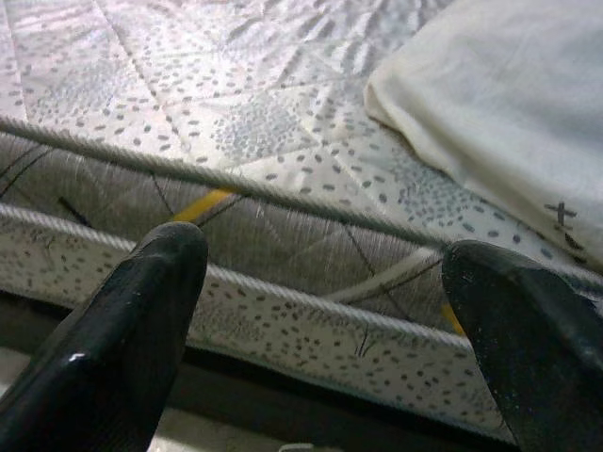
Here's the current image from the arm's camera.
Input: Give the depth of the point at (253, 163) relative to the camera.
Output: Looking through the camera, the point at (253, 163) is about 274 mm away.
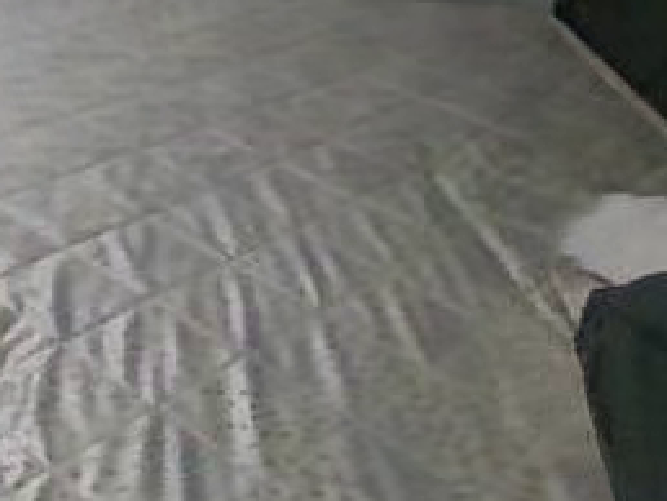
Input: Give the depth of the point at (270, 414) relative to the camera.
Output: Looking through the camera, the point at (270, 414) is about 714 mm away.
